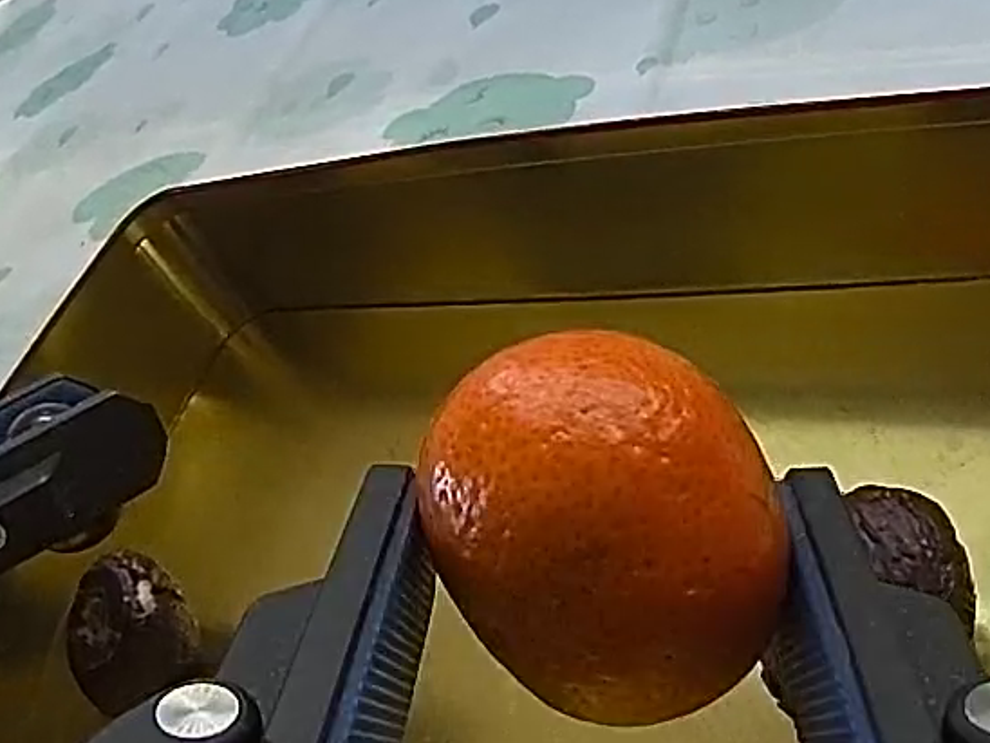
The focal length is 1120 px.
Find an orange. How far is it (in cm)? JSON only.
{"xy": [598, 490], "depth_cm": 9.9}
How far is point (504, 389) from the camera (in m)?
0.108
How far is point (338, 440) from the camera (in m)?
0.254
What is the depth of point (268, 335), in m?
0.294
